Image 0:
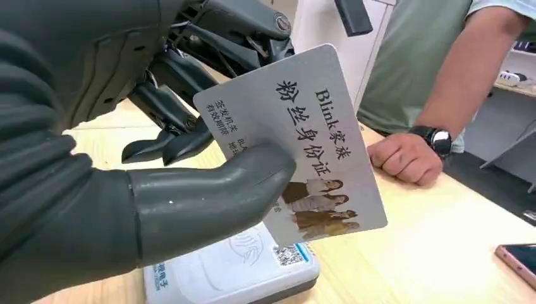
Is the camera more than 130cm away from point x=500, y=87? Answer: Yes
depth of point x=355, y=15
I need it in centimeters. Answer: 41cm
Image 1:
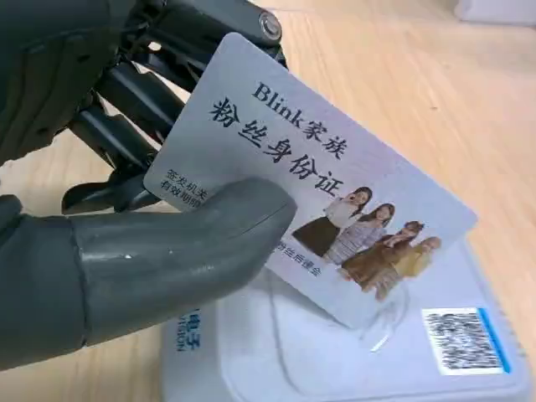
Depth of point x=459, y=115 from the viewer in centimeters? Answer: 25cm
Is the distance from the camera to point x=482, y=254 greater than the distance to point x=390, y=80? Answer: No
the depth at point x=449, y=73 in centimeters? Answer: 29cm
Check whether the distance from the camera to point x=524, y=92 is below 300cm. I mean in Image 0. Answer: Yes
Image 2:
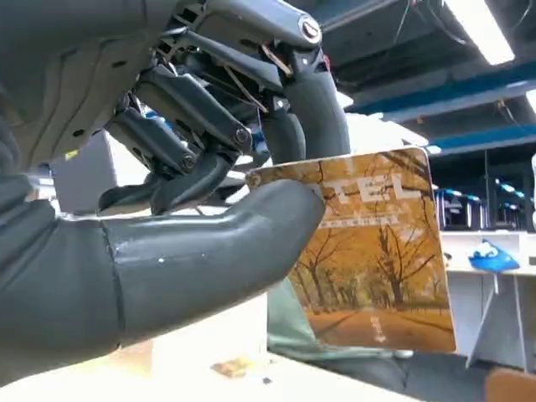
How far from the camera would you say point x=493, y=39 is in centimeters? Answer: 266cm
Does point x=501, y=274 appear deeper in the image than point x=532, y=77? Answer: No
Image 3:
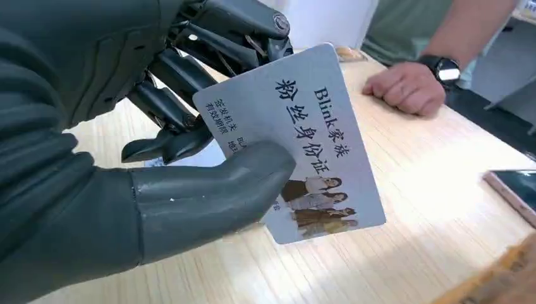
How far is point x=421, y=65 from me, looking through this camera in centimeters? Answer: 42cm
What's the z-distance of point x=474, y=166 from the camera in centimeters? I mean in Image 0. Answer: 254cm
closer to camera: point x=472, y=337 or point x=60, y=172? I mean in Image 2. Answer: Point x=60, y=172
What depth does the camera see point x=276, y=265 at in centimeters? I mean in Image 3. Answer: 19cm
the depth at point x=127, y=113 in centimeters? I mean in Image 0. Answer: 42cm
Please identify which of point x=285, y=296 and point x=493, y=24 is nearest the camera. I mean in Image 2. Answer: Point x=285, y=296
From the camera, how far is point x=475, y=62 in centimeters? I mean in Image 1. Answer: 31cm
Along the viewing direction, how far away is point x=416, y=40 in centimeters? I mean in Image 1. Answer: 32cm
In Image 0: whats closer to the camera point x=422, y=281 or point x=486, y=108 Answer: Point x=422, y=281
